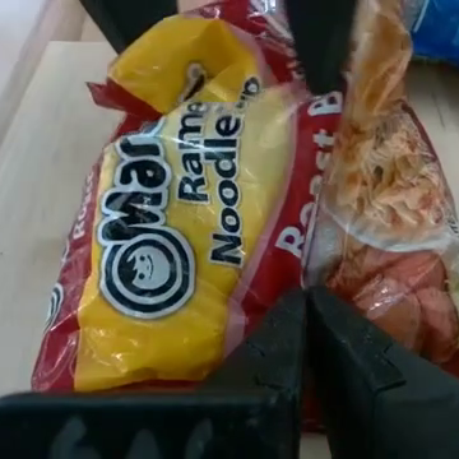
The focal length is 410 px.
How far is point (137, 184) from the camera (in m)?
0.100
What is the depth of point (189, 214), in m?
0.098
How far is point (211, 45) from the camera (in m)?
0.127
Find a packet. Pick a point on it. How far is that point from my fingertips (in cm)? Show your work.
Where the fingertips would meet: pixel (307, 305), depth ≈ 11.0 cm
Packet: pixel (181, 263), depth ≈ 9.4 cm
Ahead = object depth - fingertip depth = 9.4 - 11.0 = -1.6 cm
Right of the fingertips ≈ -3.0 cm
Down from the fingertips ≈ -1.2 cm
Distance = √(ahead² + right² + down²) = √((-1.6)² + (-3.0)² + (-1.2)²) = 3.6 cm
